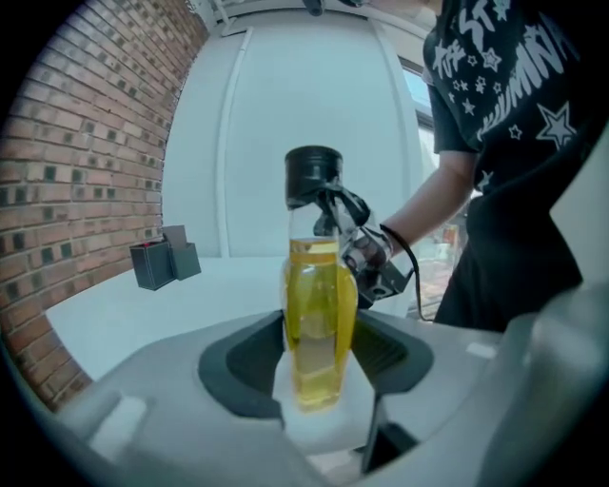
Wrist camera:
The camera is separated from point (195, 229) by 56.7cm.
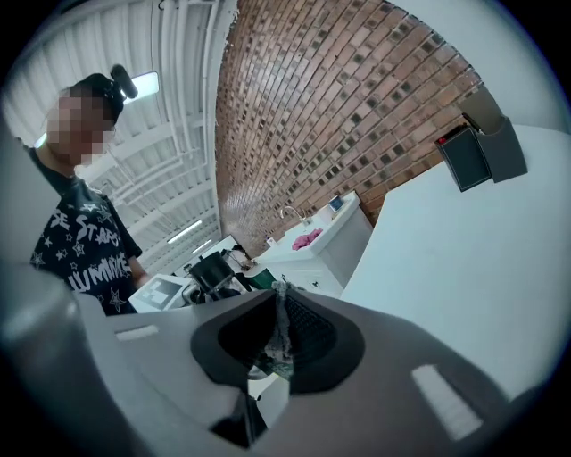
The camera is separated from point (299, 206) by 114.9cm.
